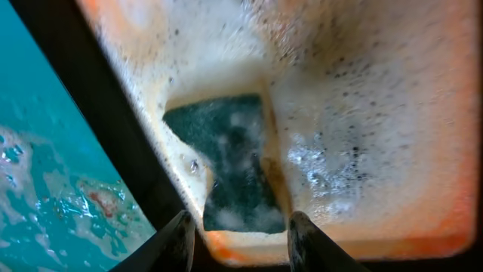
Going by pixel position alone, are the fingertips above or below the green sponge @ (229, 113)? Below.
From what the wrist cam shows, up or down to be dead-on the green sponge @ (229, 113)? Up.
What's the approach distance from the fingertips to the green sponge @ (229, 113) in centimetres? Around 4.1 centimetres.
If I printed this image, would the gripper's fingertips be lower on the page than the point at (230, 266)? No.
